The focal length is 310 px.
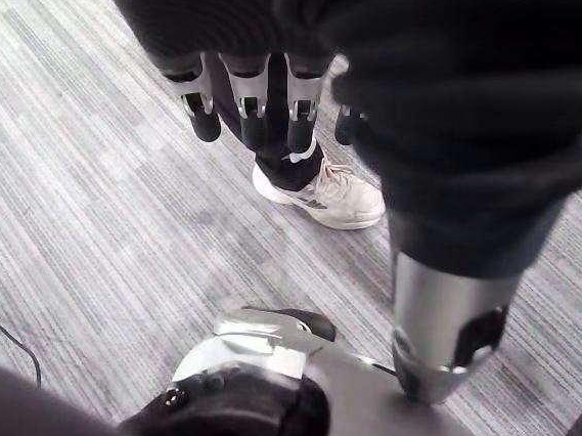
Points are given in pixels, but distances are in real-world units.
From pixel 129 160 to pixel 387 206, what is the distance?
27.01 inches

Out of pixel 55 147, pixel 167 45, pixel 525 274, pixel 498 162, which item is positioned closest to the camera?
pixel 498 162

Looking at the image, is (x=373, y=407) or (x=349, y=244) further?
(x=349, y=244)

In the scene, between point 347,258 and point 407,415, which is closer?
point 407,415

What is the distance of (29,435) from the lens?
7.2 centimetres

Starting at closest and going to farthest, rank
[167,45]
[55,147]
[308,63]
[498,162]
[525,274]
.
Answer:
[498,162], [167,45], [308,63], [525,274], [55,147]

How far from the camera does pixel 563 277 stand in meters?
0.570

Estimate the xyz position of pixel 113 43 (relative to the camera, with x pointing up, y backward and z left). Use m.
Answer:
(0.406, -0.724, 0.414)

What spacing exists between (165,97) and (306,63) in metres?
0.662

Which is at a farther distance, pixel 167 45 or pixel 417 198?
pixel 167 45

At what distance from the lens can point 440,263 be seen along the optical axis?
76 millimetres

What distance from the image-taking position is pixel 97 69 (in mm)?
708

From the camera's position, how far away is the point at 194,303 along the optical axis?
57.8cm

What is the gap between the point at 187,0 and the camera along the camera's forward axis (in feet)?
0.248

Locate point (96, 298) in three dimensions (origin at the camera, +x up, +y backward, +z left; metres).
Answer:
(-0.151, -0.586, 0.367)

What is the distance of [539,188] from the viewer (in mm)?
60

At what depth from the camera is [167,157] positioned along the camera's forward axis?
0.650 metres

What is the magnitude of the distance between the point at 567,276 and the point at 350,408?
64.2 cm

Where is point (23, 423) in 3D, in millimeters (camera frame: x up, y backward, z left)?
(-50, -74, 65)

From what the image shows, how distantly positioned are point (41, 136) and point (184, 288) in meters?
0.468

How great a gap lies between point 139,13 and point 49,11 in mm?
980

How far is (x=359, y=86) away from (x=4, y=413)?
0.114 m

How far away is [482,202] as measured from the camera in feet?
0.211
